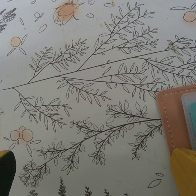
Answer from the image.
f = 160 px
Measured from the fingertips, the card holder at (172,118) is 0.055 m away.
